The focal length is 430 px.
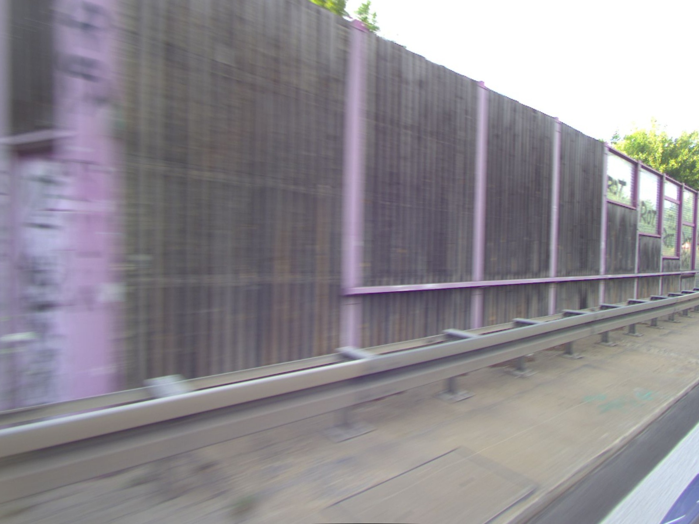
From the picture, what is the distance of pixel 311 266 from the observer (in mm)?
3726

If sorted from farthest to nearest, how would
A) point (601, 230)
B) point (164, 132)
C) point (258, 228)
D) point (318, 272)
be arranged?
point (601, 230) → point (318, 272) → point (258, 228) → point (164, 132)

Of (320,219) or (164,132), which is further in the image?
(320,219)

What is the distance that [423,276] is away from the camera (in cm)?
463

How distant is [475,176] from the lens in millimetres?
5094

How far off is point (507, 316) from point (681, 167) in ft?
76.6

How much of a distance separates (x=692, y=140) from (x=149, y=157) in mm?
28549

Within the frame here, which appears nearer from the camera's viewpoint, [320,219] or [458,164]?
[320,219]

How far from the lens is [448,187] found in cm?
484

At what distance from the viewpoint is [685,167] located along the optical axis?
22037mm

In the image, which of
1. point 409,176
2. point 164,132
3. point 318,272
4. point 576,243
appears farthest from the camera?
point 576,243

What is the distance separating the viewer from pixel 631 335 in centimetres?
729

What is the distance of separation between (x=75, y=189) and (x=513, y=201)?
4.88 metres

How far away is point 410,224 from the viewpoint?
4444 millimetres

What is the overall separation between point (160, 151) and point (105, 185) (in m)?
0.39

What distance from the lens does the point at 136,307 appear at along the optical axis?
283 cm

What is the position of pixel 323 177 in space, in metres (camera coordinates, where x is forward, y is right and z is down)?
(3.71, -0.22, -0.70)

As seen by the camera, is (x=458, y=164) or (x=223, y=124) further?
(x=458, y=164)

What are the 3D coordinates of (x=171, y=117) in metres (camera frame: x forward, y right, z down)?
(2.89, -1.16, -0.91)

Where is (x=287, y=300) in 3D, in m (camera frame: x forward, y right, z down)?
(3.56, -0.50, 0.30)

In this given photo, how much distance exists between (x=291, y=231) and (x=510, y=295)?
346cm

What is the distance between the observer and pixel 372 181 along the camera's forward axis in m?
4.08

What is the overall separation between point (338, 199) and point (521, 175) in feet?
10.3
